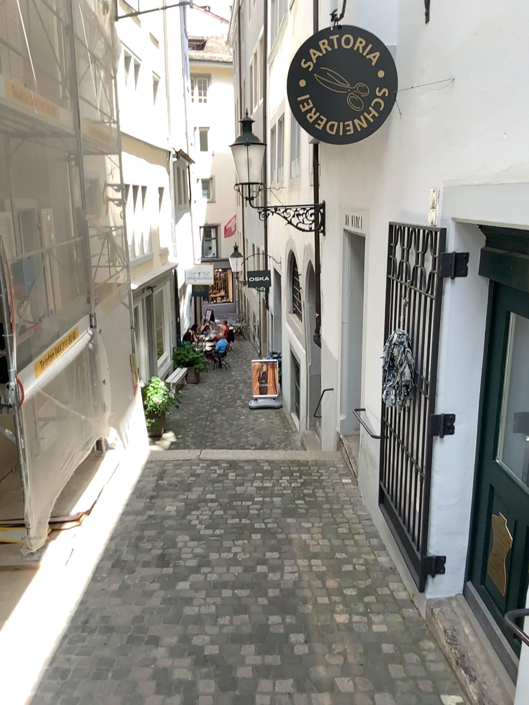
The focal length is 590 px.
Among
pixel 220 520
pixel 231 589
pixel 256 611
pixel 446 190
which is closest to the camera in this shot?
pixel 446 190

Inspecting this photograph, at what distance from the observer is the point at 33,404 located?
4172mm

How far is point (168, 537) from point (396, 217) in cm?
293

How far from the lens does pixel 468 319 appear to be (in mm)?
2986

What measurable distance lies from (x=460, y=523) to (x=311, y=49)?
106 inches

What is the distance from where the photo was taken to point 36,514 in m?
4.29

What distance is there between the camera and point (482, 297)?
296 cm

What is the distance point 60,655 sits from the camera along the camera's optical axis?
3121 mm

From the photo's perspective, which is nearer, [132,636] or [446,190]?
[446,190]

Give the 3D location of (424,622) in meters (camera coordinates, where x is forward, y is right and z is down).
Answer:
(3.36, 0.91, 1.55)

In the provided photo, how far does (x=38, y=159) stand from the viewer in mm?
4309

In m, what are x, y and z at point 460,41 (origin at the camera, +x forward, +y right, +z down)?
(2.58, 0.85, -1.35)

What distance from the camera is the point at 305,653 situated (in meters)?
3.14

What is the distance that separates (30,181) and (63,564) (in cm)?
271

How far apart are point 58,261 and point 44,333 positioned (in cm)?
64

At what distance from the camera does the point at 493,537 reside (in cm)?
300

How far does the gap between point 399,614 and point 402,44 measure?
3391 millimetres

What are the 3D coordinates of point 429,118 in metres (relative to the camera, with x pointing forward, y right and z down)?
(3.09, 0.86, -1.22)

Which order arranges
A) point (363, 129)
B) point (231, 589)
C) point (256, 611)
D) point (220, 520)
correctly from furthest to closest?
point (220, 520)
point (231, 589)
point (256, 611)
point (363, 129)

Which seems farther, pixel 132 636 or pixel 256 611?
pixel 256 611

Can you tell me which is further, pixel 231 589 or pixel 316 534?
pixel 316 534

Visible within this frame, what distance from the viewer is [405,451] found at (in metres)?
3.76

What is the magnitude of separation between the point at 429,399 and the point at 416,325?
0.48 m
